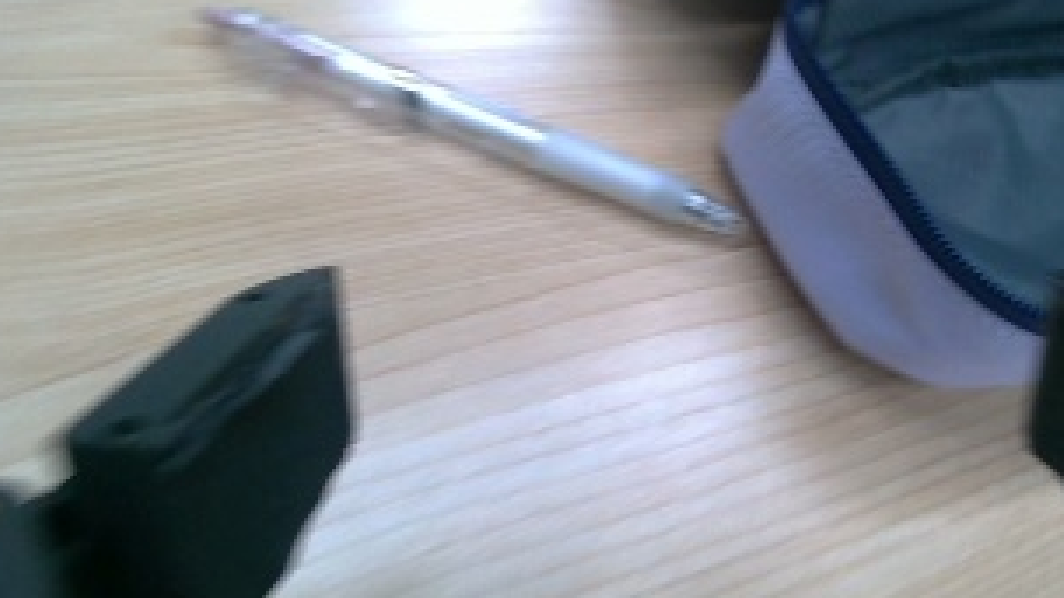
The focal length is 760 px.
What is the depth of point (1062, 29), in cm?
23.6
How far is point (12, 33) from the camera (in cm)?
18.8
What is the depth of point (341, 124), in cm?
19.1
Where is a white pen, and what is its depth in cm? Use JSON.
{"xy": [554, 152], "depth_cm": 18.7}
